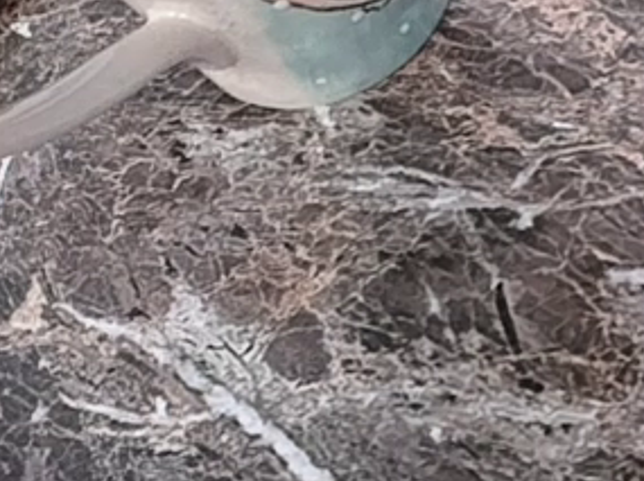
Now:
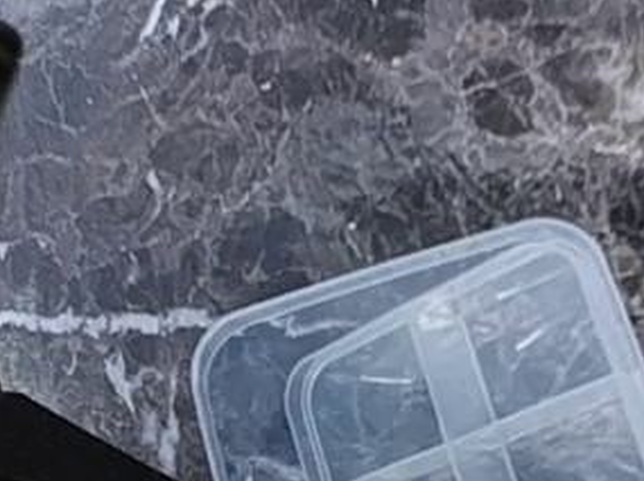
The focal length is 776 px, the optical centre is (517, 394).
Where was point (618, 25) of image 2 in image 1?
out of view
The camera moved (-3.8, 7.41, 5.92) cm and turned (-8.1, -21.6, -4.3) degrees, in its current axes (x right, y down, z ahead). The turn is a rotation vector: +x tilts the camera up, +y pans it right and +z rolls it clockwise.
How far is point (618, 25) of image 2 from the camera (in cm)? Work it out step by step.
Same point in image 1: out of view, so can't triangulate
Depth ≈ 13.6 cm
